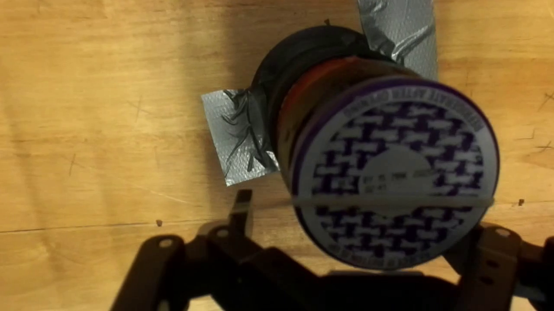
lens-to-pixel <91, 38> distance: 0.207 m.
viewer distance to pixel <139, 277>: 0.091 m.
pixel <123, 256> farther than pixel <53, 123> by: 0.039 m.
